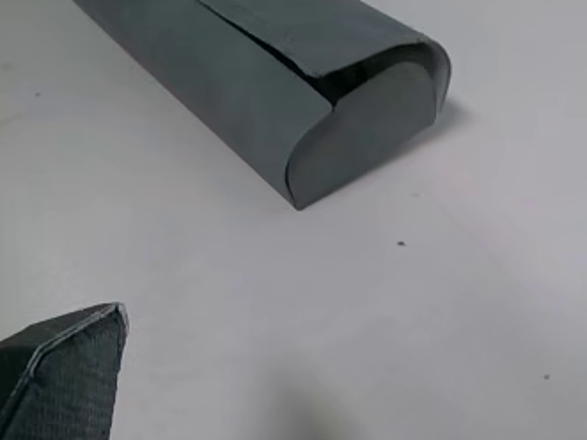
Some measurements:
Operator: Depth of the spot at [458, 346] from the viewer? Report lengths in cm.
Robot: It's 16.3 centimetres away.
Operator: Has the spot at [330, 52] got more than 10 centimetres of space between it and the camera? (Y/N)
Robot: Y.
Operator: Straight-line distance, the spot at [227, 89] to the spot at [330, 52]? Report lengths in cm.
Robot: About 3.4 centimetres.
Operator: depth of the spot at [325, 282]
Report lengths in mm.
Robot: I'd estimate 180 millimetres.
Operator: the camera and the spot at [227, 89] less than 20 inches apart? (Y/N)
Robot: Y.
